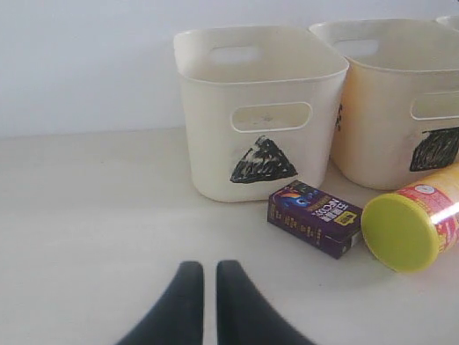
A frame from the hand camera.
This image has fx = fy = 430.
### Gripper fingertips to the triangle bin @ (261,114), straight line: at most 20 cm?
nope

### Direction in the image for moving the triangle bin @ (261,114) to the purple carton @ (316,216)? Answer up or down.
down

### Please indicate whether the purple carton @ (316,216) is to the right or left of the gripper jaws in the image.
right

